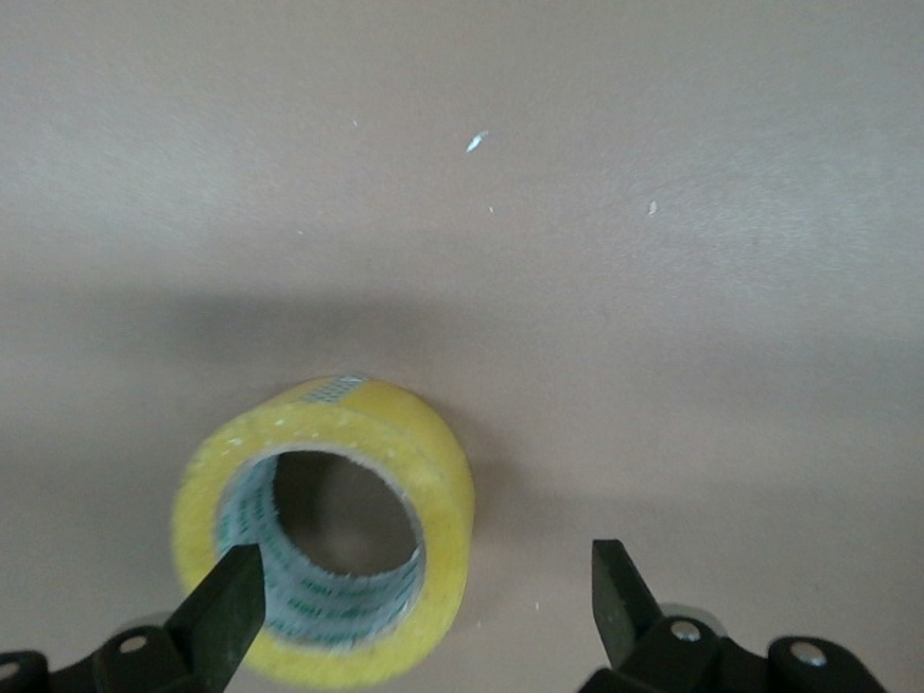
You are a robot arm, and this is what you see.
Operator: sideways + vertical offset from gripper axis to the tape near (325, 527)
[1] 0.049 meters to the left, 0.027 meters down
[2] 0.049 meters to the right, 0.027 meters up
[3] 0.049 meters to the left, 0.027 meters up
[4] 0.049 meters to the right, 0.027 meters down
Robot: 1
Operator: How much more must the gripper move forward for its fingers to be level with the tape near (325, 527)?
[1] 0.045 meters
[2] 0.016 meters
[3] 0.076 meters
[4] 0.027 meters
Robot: 3
